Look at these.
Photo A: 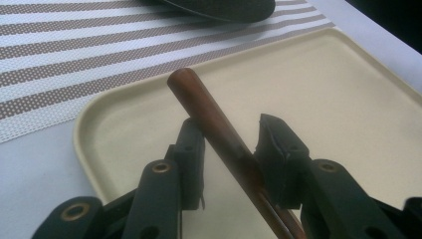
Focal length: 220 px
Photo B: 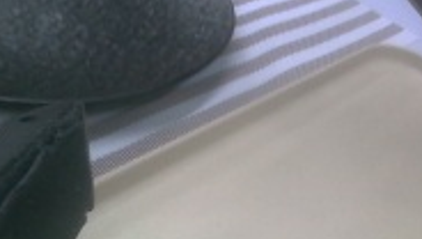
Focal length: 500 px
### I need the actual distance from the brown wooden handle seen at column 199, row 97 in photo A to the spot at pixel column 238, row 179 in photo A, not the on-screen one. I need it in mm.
I get 37 mm.

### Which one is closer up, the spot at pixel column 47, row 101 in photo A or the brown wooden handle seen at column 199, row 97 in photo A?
Going with the brown wooden handle seen at column 199, row 97 in photo A.

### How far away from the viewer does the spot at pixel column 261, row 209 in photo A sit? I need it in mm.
Its depth is about 88 mm.

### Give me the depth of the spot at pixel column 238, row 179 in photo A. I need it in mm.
89 mm.

